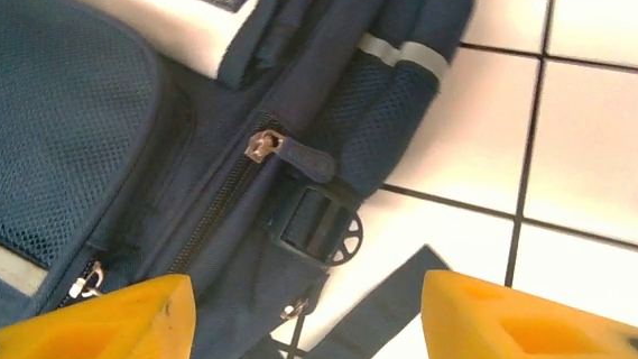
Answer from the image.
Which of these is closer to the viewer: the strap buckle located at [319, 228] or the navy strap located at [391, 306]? The strap buckle.
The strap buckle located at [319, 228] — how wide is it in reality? 1.4 inches.
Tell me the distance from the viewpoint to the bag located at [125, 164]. 6.3 inches.
